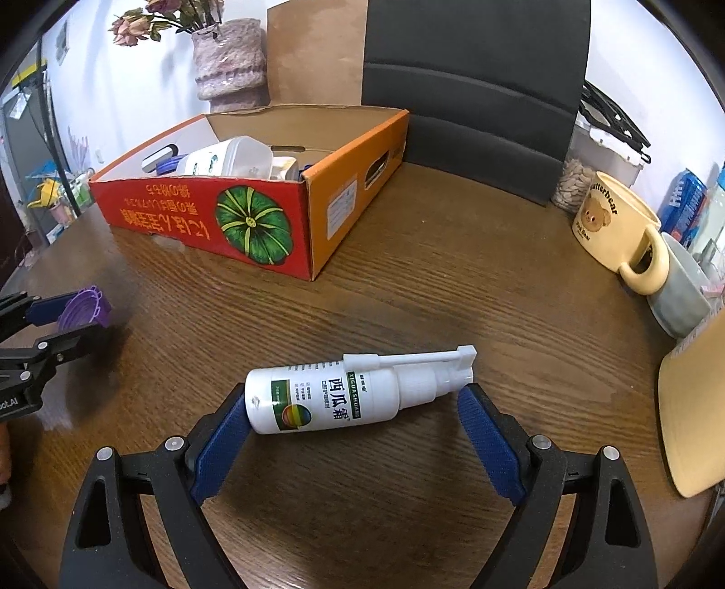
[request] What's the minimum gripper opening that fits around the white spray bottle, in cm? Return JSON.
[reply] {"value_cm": 2.8}
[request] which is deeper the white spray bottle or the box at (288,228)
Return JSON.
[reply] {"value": "box"}
